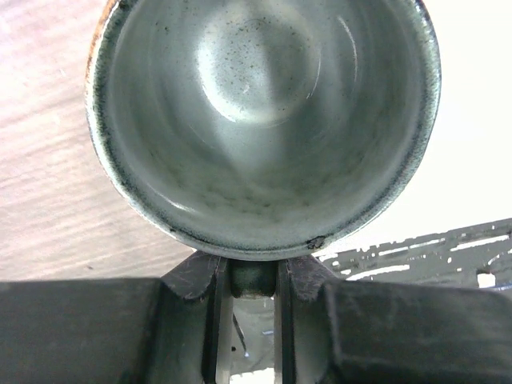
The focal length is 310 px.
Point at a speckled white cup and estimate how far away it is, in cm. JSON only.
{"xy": [262, 126], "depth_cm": 11.8}
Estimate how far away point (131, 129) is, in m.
0.09
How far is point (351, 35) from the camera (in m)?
0.10
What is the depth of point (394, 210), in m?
0.23
